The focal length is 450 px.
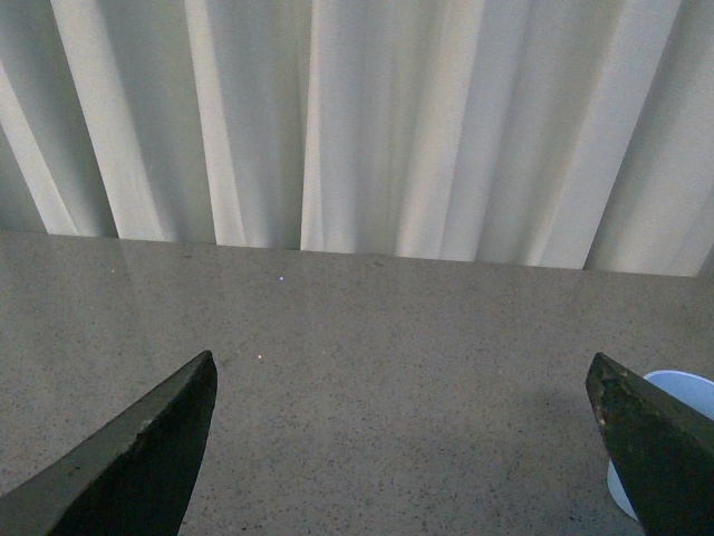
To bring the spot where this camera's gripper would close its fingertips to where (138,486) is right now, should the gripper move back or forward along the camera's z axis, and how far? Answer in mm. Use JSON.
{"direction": "back", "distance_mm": 32}

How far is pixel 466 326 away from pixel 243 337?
10.31 inches

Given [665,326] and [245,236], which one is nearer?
[665,326]

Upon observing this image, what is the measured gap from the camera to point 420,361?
480 mm

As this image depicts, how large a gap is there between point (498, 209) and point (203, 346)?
1.405 feet

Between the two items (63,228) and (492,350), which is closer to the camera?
(492,350)

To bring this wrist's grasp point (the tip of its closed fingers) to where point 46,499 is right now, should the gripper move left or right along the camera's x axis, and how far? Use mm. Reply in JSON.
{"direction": "left", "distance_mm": 50}

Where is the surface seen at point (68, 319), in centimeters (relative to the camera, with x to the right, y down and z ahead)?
(-34.3, 5.4, 52.6)

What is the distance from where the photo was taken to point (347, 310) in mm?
554

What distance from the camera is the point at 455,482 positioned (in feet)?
1.179

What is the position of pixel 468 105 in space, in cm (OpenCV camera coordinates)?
(13.5, -20.4, 53.7)

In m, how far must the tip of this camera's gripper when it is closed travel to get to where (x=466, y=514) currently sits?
0.295

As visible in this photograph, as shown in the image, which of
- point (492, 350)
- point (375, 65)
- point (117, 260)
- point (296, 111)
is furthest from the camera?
point (117, 260)

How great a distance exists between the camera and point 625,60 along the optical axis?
48.9cm

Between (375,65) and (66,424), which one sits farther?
(375,65)

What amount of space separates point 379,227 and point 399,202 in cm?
5.2

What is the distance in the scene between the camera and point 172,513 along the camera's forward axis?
0.081 m

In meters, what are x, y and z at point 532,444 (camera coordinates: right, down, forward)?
(0.156, 0.151, 0.392)

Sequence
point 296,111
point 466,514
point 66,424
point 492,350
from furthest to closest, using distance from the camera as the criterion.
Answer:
1. point 296,111
2. point 492,350
3. point 66,424
4. point 466,514

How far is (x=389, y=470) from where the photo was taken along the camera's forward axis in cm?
36.8

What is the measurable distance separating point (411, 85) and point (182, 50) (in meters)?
0.285

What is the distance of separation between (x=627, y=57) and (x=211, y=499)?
0.601 metres

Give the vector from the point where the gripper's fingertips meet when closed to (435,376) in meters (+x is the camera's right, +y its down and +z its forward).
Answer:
(0.073, 0.084, 0.359)

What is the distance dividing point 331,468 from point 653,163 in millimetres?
537

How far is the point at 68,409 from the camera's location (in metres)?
0.412

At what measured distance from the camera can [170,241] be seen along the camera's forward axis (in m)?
0.695

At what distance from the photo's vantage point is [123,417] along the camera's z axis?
2.96 inches
